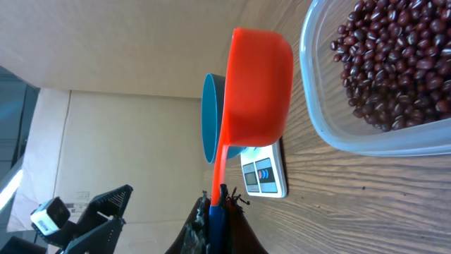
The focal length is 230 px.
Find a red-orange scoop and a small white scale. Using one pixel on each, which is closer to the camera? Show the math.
Red-orange scoop: pixel (258, 77), depth ≈ 10.0 cm
Small white scale: pixel (263, 175), depth ≈ 38.8 cm
Compare the depths: 10.0 < 38.8
Closer to the camera: red-orange scoop
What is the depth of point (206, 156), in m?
0.456
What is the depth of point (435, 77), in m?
0.129
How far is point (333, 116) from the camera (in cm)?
16.3
